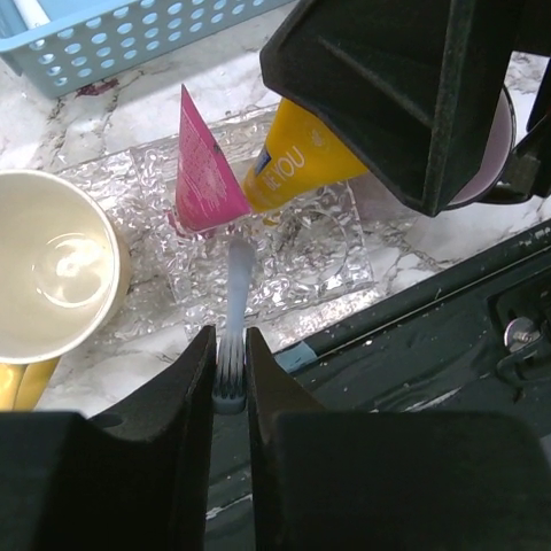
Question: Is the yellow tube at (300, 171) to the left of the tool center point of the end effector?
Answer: no

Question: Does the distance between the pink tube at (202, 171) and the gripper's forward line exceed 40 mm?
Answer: no

